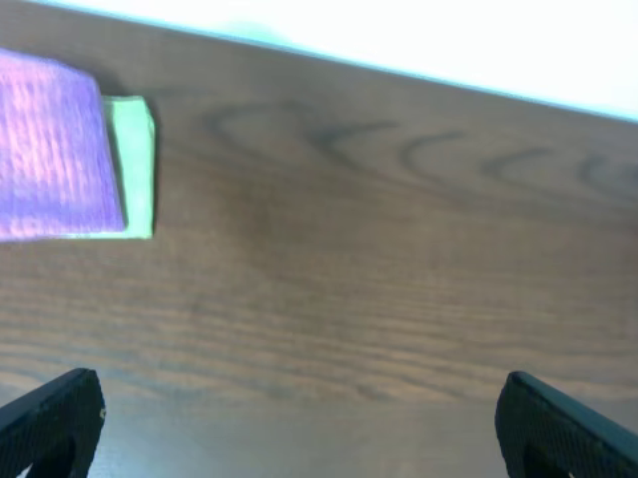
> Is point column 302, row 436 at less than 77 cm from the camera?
yep
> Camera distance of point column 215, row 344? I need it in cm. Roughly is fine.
36 cm
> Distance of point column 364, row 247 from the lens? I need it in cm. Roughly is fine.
42 cm
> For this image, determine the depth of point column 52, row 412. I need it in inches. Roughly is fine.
3 in
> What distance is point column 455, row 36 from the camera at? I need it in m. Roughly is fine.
0.48 m
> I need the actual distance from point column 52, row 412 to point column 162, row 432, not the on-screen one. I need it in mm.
291 mm
